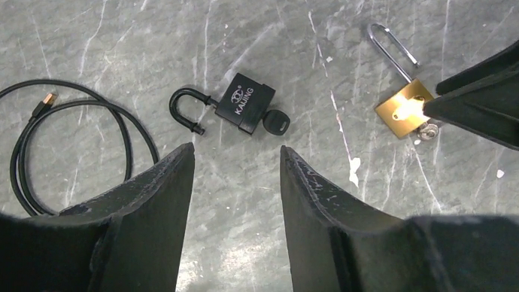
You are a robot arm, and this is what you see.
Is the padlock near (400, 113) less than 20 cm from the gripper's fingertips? no
